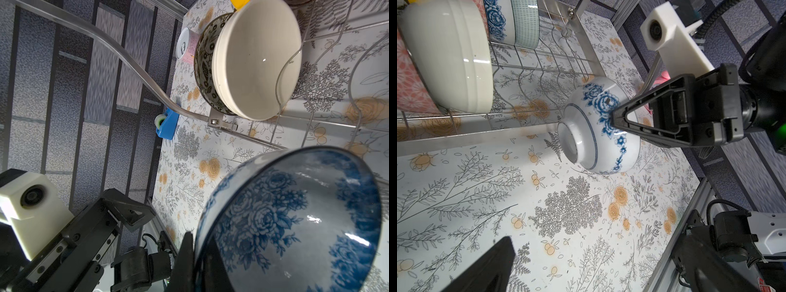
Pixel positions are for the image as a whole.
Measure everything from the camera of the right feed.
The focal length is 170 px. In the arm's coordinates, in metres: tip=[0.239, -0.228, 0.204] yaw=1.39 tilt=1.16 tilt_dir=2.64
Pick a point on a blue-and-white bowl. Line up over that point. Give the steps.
Blue-and-white bowl: pixel (587, 149)
Spot straight below the gripper: (510, 257)
Gap right in the image ≈ 0.018 m
Gap up in the image ≈ 0.084 m
Image right, in the arm's axes = (cos(yaw), sin(yaw)) = (cos(1.39), sin(1.39)) = (0.180, 0.984)
Image up, in the arm's axes = (-sin(yaw), cos(yaw)) = (-0.984, 0.180)
Move = gap right × image right + gap up × image up = 0.018 × (0.180, 0.984) + 0.084 × (-0.984, 0.180) = (-0.079, 0.033) m
New position = tip + move = (0.239, -0.228) + (-0.079, 0.033) = (0.160, -0.195) m
Length of the move = √((-0.079)² + 0.033²) = 0.086 m
Lined up to begin with (within 0.02 m)? 0.086 ≥ 0.02, so no
